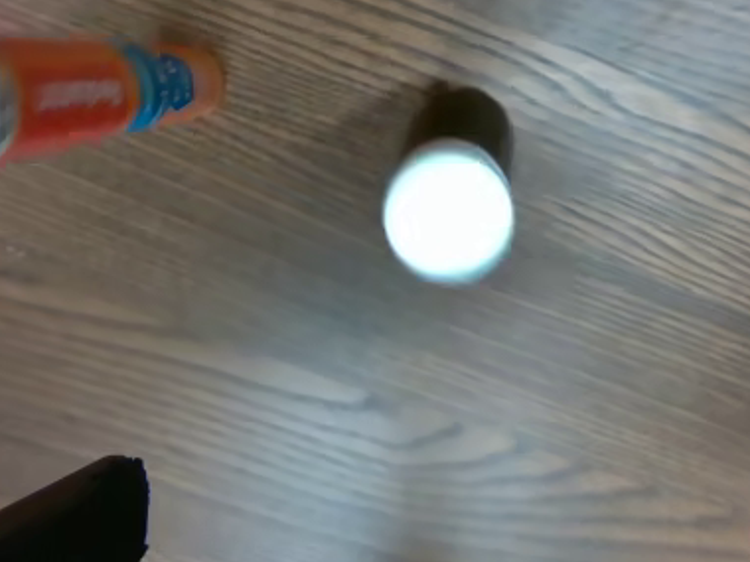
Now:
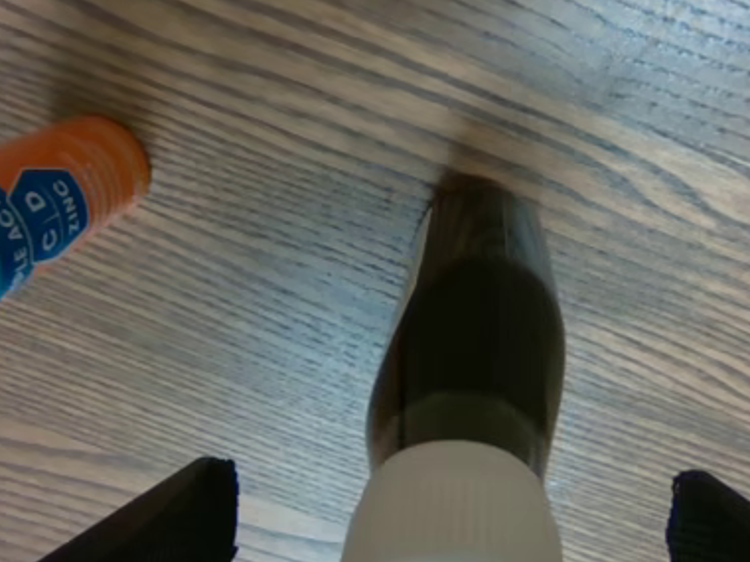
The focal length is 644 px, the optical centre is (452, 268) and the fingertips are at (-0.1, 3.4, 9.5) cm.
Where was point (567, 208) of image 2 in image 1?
[520, 106]
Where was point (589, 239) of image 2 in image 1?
[536, 129]
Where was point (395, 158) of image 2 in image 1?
[400, 72]
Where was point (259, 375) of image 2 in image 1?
[293, 248]
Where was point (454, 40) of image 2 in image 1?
out of view
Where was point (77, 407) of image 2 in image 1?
[149, 283]
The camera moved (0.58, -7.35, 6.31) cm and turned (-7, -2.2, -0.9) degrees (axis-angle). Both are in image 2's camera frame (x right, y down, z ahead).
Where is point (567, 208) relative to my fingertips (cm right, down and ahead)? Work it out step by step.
In image 1: (520, 106)
Lens distortion: small
Corrected for the turn = (520, 106) rotated by (7, 2.2, 0.9) degrees = (552, 20)
Shift in y = 20 - 208 = -188 px
Pixels from centre = 20 - 268 = -248 px
Depth = (focal length * move down - pixels from centre * move ahead) / shift = (644 * (-7.35) - (-248) * 6.31) / (-188) = (-4733.4 - (-1564.88)) / (-188) = -3168.52 / (-188) = 16.9 cm
Right of the camera = (x - centre x) * depth / focal length = (567 - 452) * 16.9 / 644 = 3.0 cm
Down from the camera = (y - centre y) * depth / focal length = (208 - 268) * 16.9 / 644 = -1.6 cm
From the fingertips = (right, down, depth) - fingertips = (3.0, -1.6, 16.9) - (-0.1, 3.4, 9.5) = (3.1, -5.0, 7.4) cm
Between the fingers? no
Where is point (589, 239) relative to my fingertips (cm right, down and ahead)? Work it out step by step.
In image 1: (536, 129)
Lens distortion: small
Corrected for the turn = (536, 129) rotated by (7, 2.2, 0.9) degrees = (568, 44)
Shift in y = 44 - 239 = -195 px
Pixels from centre = 44 - 268 = -224 px
Depth = (focal length * move down - pixels from centre * move ahead) / shift = (644 * (-7.35) - (-224) * 6.31) / (-195) = (-4733.4 - (-1413.44)) / (-195) = -3319.96 / (-195) = 17.0 cm
Right of the camera = (x - centre x) * depth / focal length = (589 - 452) * 17.0 / 644 = 3.6 cm
Down from the camera = (y - centre y) * depth / focal length = (239 - 268) * 17.0 / 644 = -0.8 cm
From the fingertips = (right, down, depth) - fingertips = (3.6, -0.8, 17.0) - (-0.1, 3.4, 9.5) = (3.7, -4.2, 7.5) cm
Between the fingers? no
